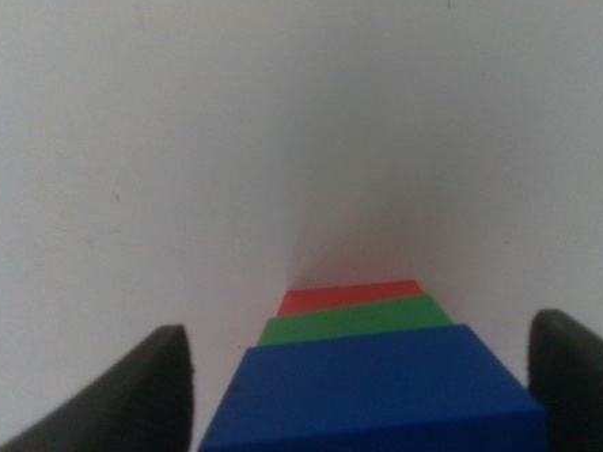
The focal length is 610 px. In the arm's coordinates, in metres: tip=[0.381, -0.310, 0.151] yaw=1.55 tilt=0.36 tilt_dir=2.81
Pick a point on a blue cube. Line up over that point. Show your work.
Blue cube: at (368, 395)
Going straight down, the gripper lands at: (369, 368)
Gap right in the image ≈ -0.001 m
Gap up in the image ≈ -0.004 m
Image right, in the arm's axes = (cos(yaw), sin(yaw)) = (cos(1.55), sin(1.55)) = (0.021, 1.000)
Image up, in the arm's axes = (-sin(yaw), cos(yaw)) = (-1.000, 0.021)
Move = gap right × image right + gap up × image up = -0.001 × (0.021, 1.000) + (-0.004) × (-1.000, 0.021) = (0.004, -0.001) m
Target = tip + move = (0.381, -0.310) + (0.004, -0.001) = (0.385, -0.311) m
Distance to move = √(0.004² + (-0.001)²) = 0.004 m
Lined up already (within 0.02 m)? 0.004 < 0.02, so yes
